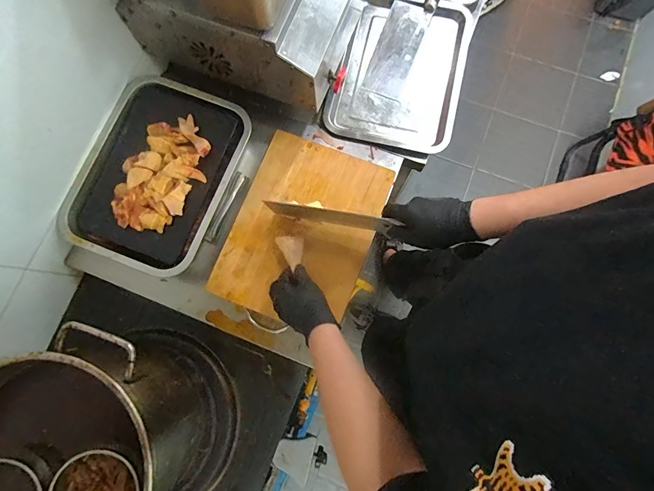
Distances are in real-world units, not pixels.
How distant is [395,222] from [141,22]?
53.3 cm

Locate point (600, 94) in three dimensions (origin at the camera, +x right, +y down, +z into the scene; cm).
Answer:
(114.7, -63.2, 146.0)

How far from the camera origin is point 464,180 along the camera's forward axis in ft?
4.781

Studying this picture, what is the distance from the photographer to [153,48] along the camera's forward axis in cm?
63.3

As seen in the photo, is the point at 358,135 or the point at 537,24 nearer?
the point at 358,135

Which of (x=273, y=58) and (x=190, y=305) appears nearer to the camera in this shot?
(x=273, y=58)

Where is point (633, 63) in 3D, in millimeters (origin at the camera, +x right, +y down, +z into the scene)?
(1298, -771, 1477)

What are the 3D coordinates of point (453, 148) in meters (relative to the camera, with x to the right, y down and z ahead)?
(0.591, -0.454, 1.628)

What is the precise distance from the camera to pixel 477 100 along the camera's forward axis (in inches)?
62.28

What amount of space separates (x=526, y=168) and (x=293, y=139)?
1.316 m

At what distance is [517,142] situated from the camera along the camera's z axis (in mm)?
1543

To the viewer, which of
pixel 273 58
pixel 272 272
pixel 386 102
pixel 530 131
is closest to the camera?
pixel 273 58

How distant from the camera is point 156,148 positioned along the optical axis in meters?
0.647

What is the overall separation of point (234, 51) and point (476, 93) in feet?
4.422

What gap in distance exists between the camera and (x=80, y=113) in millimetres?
604

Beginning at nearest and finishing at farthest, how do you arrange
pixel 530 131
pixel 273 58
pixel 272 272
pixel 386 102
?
pixel 273 58, pixel 272 272, pixel 386 102, pixel 530 131

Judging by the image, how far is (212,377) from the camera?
2.304 ft

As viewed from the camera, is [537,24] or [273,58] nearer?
[273,58]

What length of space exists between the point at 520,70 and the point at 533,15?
0.990 ft

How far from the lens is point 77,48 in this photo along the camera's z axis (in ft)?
1.853

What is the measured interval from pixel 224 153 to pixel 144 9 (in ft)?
0.805

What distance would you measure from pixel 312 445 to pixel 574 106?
1.682 m

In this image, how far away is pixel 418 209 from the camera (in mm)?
519
